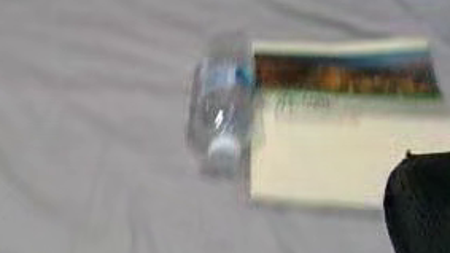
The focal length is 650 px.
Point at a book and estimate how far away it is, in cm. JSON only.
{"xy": [342, 108], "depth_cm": 63.9}
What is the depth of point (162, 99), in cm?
65.1
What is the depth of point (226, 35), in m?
0.767
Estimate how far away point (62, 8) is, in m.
0.818
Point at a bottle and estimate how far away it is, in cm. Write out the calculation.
Position in the image: (225, 77)
Edges: (191, 101), (251, 107)
Size in pixels = sqrt((251 - 191)^2 + (107 - 101)^2) = 60 px
True size ≈ 5.8 cm
Depth = focal length * true size / size in pixels = 650 * 5.8 / 60 = 62.8 cm
